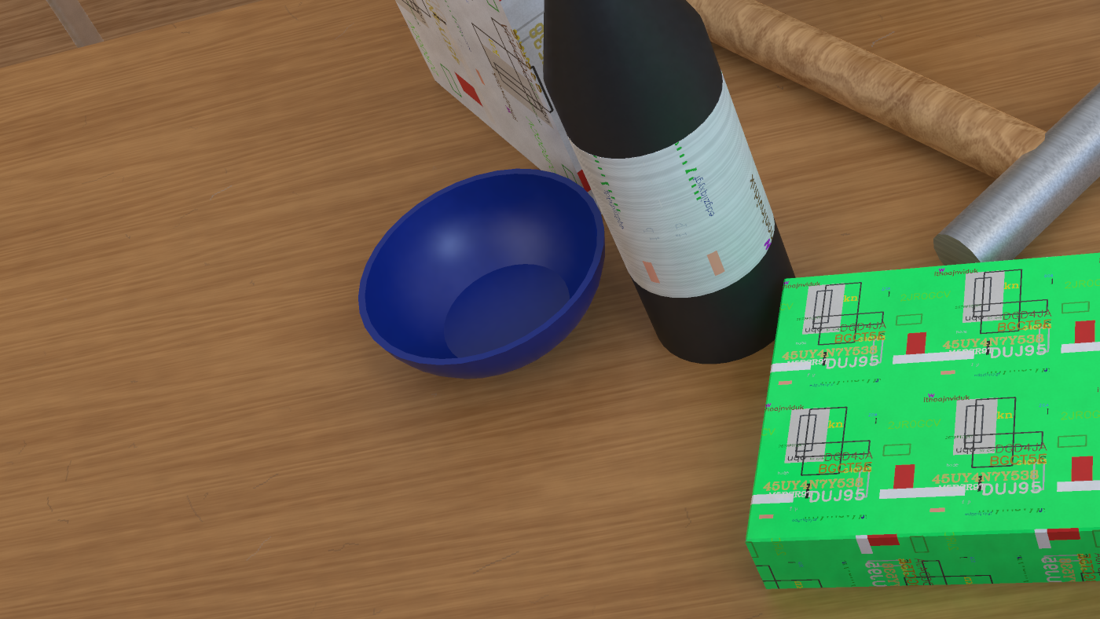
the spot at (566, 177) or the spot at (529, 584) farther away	the spot at (566, 177)
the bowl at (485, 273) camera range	85 centimeters
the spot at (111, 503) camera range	83 centimeters
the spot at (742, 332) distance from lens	76 centimeters
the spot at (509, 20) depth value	77 centimeters
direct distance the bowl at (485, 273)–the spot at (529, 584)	16 centimeters
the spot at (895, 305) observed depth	72 centimeters
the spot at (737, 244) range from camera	73 centimeters
